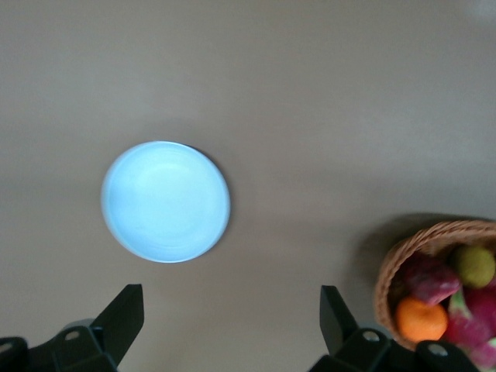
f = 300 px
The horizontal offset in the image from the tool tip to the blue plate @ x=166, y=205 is 13.1 cm to the left.
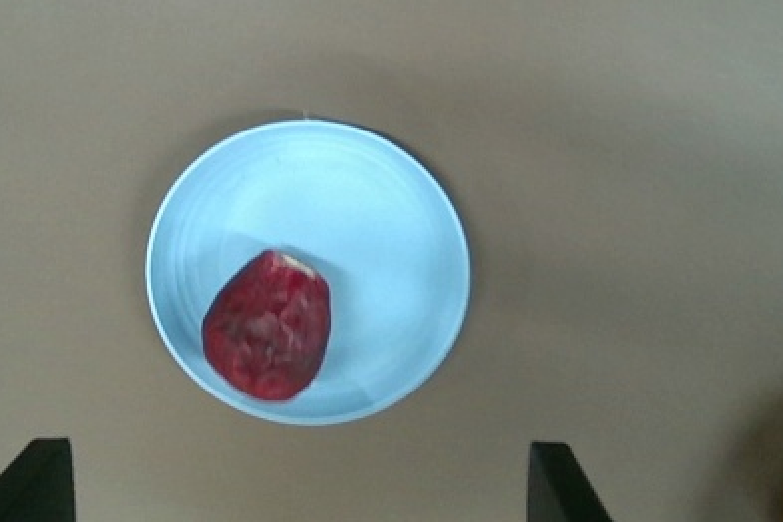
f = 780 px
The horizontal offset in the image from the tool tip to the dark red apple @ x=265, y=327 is 3.8 cm to the left.
